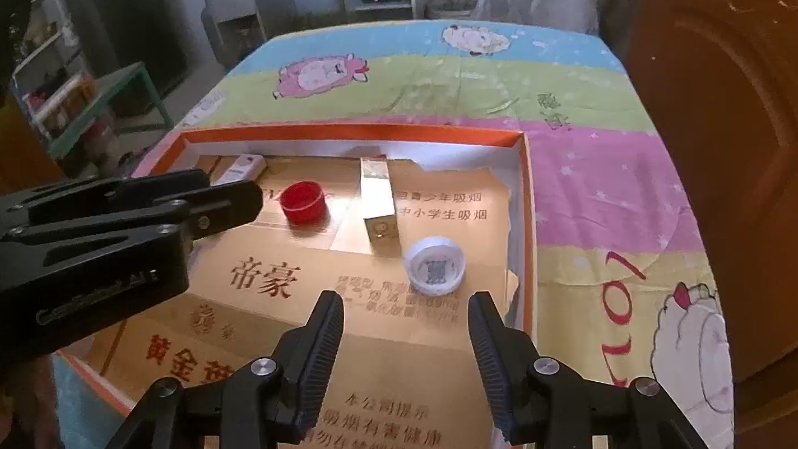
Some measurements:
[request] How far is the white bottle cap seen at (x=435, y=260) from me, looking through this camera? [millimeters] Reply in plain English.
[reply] It's roughly 174 mm from the lens.
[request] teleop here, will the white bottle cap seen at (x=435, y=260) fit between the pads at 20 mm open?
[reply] no
